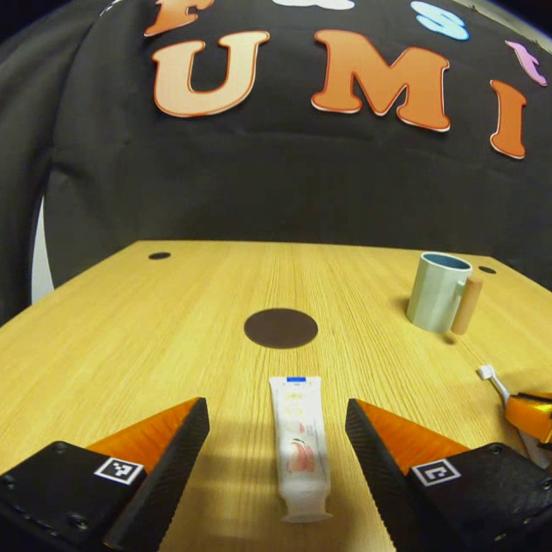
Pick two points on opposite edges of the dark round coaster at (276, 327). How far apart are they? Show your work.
True span ≈ 9.6 cm
Opposite edges: (244, 328), (317, 328)
Span in pixels = 317 - 244 = 73 px
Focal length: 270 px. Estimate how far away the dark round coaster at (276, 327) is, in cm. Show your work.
Depth = focal length * true span / span in pixels = 270 * 9.6 / 73 = 35.5 cm
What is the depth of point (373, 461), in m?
0.091
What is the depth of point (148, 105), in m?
0.512
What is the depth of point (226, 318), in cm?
37.7
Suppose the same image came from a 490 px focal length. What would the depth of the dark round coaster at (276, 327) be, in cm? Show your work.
Depth = focal length * true span / span in pixels = 490 * 9.6 / 73 = 64.4 cm
